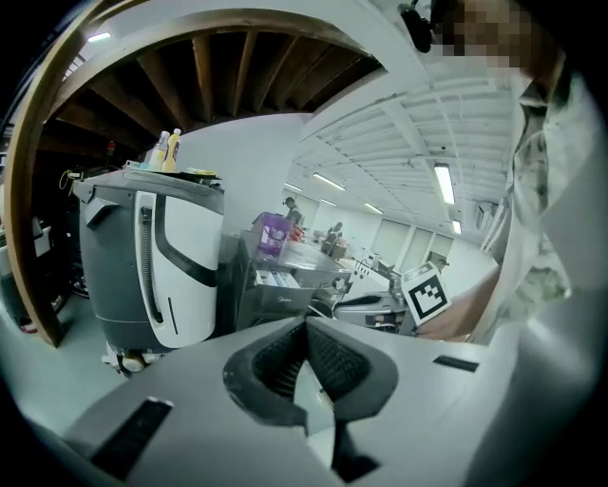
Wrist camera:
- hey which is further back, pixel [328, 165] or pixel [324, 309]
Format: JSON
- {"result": "pixel [328, 165]"}
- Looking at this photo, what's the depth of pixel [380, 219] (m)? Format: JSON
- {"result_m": 5.2}
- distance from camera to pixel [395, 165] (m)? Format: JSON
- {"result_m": 2.4}
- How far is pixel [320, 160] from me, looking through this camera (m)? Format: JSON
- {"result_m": 3.6}
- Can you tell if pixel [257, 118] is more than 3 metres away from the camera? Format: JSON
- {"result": false}
